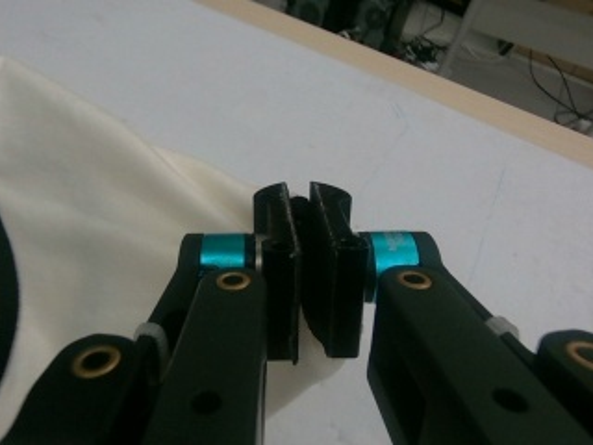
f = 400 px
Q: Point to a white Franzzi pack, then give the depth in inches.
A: not in view
Q: distance between the surface at (540, 247) and the surface at (256, 30) in inches? Roughly is fine.
A: 11 inches
Q: Locate the pale fabric with one point.
A: (54, 186)
